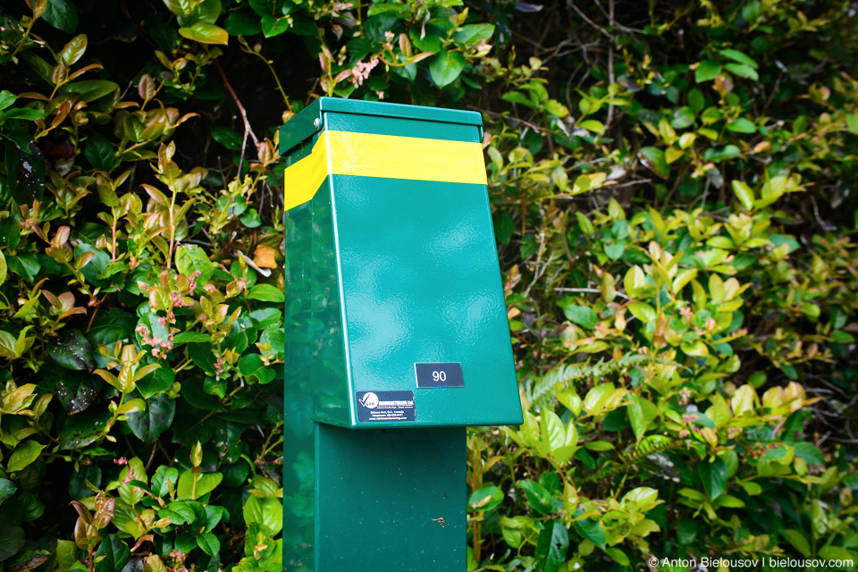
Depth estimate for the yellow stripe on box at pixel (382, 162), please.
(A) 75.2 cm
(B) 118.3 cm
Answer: (A)
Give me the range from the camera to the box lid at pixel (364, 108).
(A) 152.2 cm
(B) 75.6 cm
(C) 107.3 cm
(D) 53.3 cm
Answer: (B)
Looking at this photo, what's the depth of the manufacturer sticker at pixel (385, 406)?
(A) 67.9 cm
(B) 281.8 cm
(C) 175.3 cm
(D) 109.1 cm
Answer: (A)
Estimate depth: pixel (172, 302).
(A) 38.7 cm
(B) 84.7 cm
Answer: (B)
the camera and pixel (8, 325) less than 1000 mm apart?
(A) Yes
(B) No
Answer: (A)
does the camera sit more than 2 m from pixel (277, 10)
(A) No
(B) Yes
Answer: (A)
